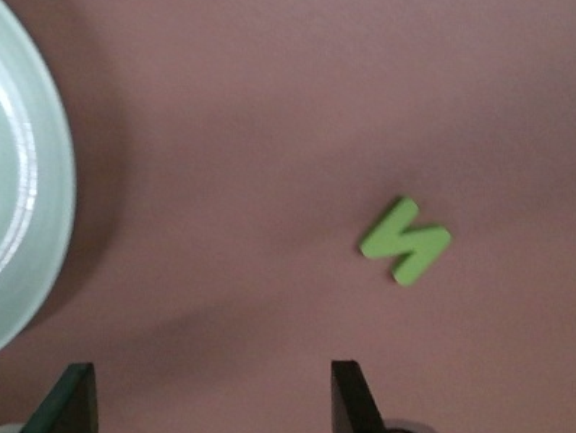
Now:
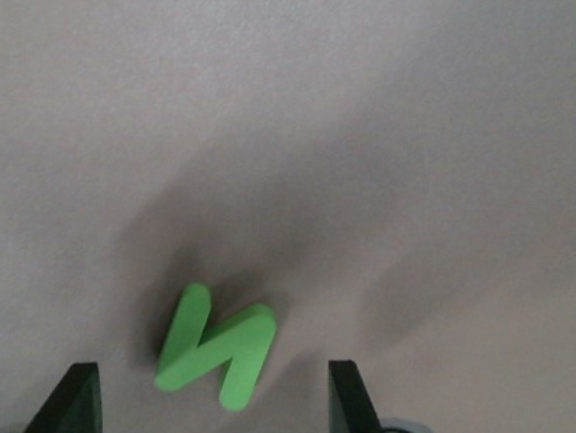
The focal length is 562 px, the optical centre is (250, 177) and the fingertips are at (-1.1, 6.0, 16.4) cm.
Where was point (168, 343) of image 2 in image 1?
[379, 226]
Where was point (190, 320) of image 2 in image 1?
[399, 215]
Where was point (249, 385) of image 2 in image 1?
[417, 272]
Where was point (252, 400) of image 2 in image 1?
[415, 282]
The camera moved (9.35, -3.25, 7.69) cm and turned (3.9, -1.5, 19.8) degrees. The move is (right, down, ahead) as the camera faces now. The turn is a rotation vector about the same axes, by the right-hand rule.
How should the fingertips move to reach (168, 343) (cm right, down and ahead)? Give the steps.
In image 1: (379, 226)
Lens distortion: small
Corrected for the turn = (379, 226) rotated by (-3.9, 1.5, -19.8) degrees = (411, 215)
Shift in x = 411 − 168 = 243 px
Pixels from centre = 411 − 250 = 161 px
Depth = (focal length × move right − pixels from centre × move ahead) ÷ shift = (562 × 9.35 − 161 × 7.69) ÷ 243 = (5254.7 − 1238.09) ÷ 243 = 4016.61 ÷ 243 = 16.5 cm
Right of the camera = (x − centre x) × depth ÷ focal length = (168 − 250) × 16.5 ÷ 562 = -2.4 cm
Down from the camera = (y − centre y) × depth ÷ focal length = (343 − 177) × 16.5 ÷ 562 = 4.9 cm
From the fingertips = (right, down, depth) − fingertips = (-2.4, 4.9, 16.5) − (-1.1, 6.0, 16.4) = (-1.3, -1.1, 0.1) cm
Would closing now pinch that exact spot? maybe
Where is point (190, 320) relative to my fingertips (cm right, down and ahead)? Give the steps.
In image 1: (399, 215)
Lens distortion: small
Corrected for the turn = (399, 215) rotated by (-3.9, 1.5, -19.8) degrees = (426, 197)
Shift in x = 426 − 190 = 236 px
Pixels from centre = 426 − 250 = 176 px
Depth = (focal length × move right − pixels from centre × move ahead) ÷ shift = (562 × 9.35 − 176 × 7.69) ÷ 236 = (5254.7 − 1353.44) ÷ 236 = 3901.26 ÷ 236 = 16.5 cm
Right of the camera = (x − centre x) × depth ÷ focal length = (190 − 250) × 16.5 ÷ 562 = -1.8 cm
Down from the camera = (y − centre y) × depth ÷ focal length = (320 − 177) × 16.5 ÷ 562 = 4.2 cm
From the fingertips = (right, down, depth) − fingertips = (-1.8, 4.2, 16.5) − (-1.1, 6.0, 16.4) = (-0.7, -1.8, 0.1) cm
Would closing now pinch that exact spot? maybe
